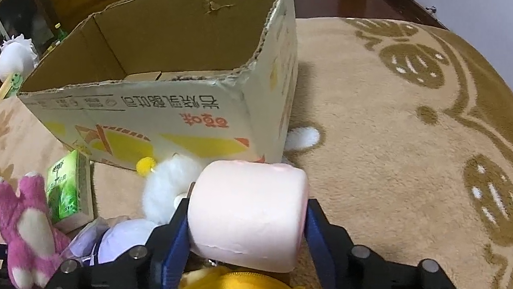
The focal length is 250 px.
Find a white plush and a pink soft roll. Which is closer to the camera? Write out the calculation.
White plush: pixel (169, 181), depth ≈ 14.7 cm
Pink soft roll: pixel (247, 210), depth ≈ 9.7 cm
Depths: 9.7 < 14.7
Closer: pink soft roll
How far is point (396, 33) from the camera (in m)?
0.282
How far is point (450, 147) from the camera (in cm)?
16.5
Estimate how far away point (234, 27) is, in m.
0.224
